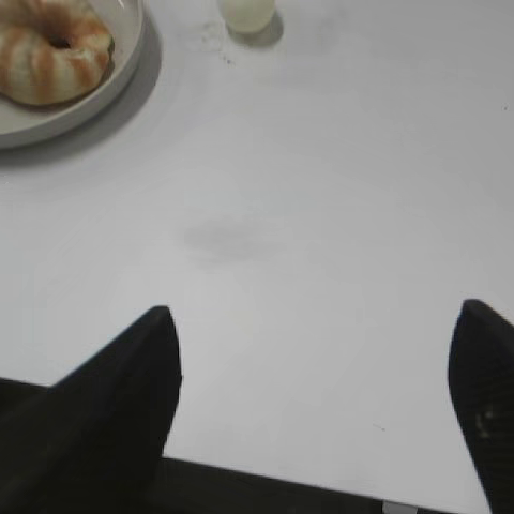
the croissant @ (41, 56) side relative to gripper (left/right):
Left
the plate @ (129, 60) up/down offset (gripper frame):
Up by 31 mm
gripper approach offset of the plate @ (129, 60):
315 mm
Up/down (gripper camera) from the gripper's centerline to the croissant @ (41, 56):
Up
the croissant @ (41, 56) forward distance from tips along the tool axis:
294 mm
